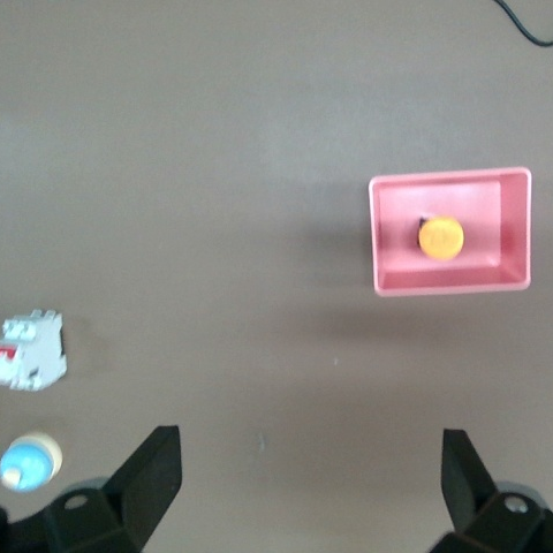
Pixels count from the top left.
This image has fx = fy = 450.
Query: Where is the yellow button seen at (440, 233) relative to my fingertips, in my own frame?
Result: 0.098 metres to the right, 0.072 metres up, 0.242 metres forward.
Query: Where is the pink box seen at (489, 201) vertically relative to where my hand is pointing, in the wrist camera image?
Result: 0.105 metres up.
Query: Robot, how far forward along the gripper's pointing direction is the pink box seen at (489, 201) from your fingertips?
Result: Roughly 0.315 metres.
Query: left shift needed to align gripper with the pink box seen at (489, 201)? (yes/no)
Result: No.
